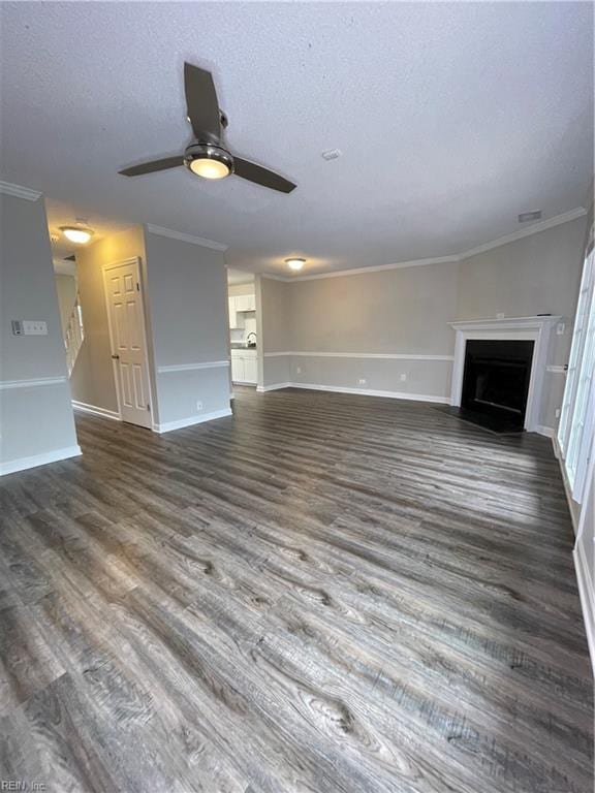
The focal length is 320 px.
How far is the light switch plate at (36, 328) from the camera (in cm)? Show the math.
Endpoints: (22, 328), (47, 328)
Actual size ≈ 24.6 cm
Apparent size = 47 − 22 = 25 px
Depth = focal length × actual size ÷ apparent size = 320 × 24.6 ÷ 25 = 314.9 cm
